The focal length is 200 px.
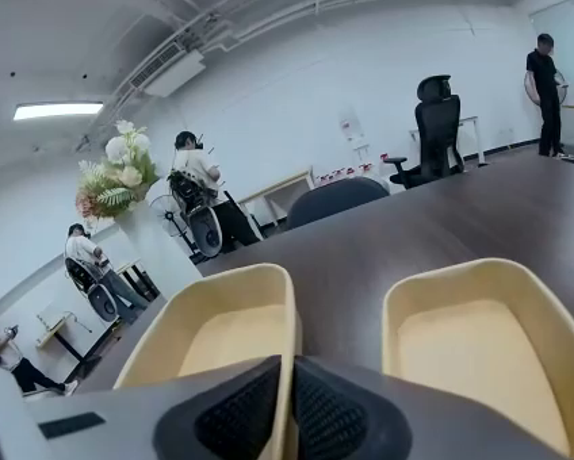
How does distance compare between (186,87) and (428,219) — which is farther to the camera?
(186,87)

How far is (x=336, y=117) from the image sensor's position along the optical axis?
8.649 ft

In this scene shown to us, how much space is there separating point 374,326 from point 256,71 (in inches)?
134.93

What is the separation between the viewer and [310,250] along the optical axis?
0.388m

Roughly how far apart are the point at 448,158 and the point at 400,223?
142.9 centimetres

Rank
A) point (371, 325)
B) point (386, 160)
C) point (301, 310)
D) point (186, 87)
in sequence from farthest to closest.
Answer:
point (186, 87), point (386, 160), point (301, 310), point (371, 325)

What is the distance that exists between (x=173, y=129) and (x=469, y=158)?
4630mm

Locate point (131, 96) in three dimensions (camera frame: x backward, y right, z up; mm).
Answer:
(-2422, -2296, 2055)

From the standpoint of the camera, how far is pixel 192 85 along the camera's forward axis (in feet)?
9.109

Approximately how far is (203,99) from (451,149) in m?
3.266

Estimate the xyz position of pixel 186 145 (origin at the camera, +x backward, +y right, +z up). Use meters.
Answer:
(-1.630, -0.860, 0.740)

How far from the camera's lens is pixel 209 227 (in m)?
1.704

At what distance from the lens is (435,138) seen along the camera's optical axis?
118.5 cm

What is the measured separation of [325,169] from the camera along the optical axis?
2.901 meters

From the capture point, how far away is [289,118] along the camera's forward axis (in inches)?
108.75

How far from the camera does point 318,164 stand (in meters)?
2.897

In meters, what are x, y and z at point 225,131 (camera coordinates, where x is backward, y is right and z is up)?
(-2.969, -0.934, 1.510)

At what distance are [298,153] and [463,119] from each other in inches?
86.56

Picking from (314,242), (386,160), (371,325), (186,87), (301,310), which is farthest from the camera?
(186,87)

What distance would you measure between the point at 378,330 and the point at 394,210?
288mm

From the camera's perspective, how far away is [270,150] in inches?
116.83

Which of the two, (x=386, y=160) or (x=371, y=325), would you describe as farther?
(x=386, y=160)

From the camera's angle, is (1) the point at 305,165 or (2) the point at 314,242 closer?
(2) the point at 314,242
